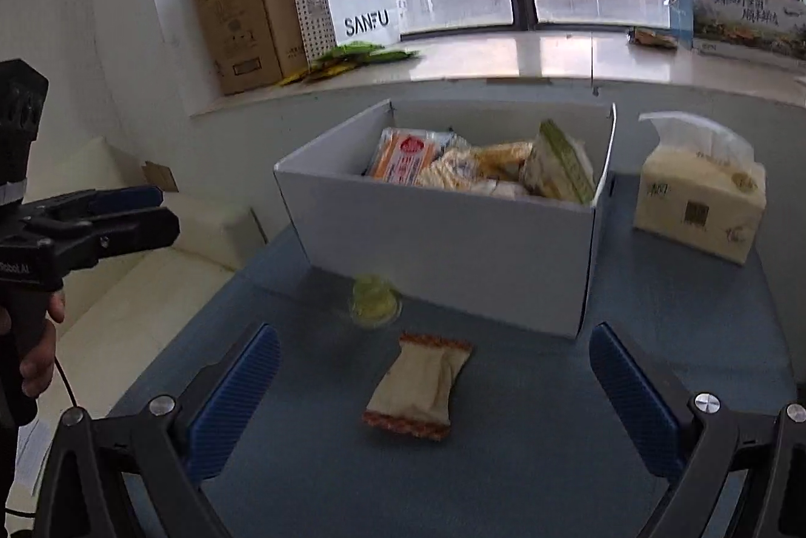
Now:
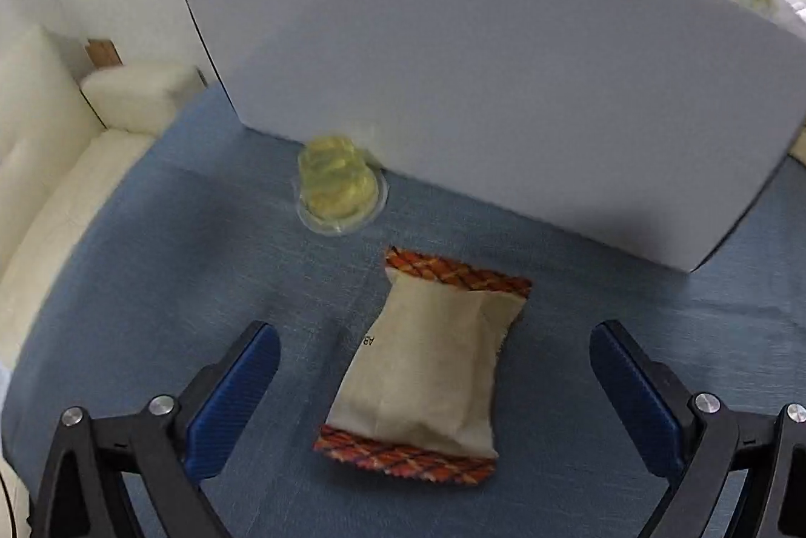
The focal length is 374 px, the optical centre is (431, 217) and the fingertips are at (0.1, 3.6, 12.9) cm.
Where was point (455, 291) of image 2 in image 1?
[432, 350]
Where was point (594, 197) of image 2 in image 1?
[505, 301]
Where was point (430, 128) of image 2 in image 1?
[421, 272]
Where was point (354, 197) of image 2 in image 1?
[383, 308]
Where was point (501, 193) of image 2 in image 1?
[462, 303]
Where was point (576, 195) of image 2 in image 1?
[496, 300]
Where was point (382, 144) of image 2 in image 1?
[398, 280]
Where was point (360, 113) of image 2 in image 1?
[385, 263]
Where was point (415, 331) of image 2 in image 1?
[411, 368]
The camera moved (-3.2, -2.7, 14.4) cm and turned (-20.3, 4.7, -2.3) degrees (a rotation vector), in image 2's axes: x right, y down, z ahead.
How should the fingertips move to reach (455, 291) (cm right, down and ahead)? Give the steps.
In image 1: (432, 350)
Lens distortion: too large to triangulate
Depth ≈ 13.5 cm
Right of the camera = (x - centre x) * depth / focal length = (455 - 431) * 13.5 / 374 = 0.9 cm
Down from the camera = (y - centre y) * depth / focal length = (291 - 217) * 13.5 / 374 = 2.7 cm
Offset = (right, down, depth) - fingertips = (0.9, 2.7, 13.5) - (0.1, 3.6, 12.9) = (0.8, -0.9, 0.6) cm
Between the fingers? maybe
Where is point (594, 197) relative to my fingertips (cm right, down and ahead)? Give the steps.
In image 1: (505, 301)
Lens distortion: small
Corrected for the turn = (505, 301) rotated by (20.3, -4.7, 2.3) degrees = (472, 169)
Disparity in x = 472 - 594 = -122 px
Pixels from centre = 472 - 431 = 41 px
Depth = (focal length * move right - pixels from centre * move ahead) / disparity = (374 * (-3.2) - 41 * 14.4) / (-122) = (-1196.8 - 590.4) / (-122) = -1787.2 / (-122) = 14.6 cm
Right of the camera ≈ 6.9 cm
Down from the camera ≈ -0.9 cm
Offset = (right, down, depth) - fingertips = (6.9, -0.9, 14.6) - (0.1, 3.6, 12.9) = (6.8, -4.5, 1.7) cm
Between the fingers? no
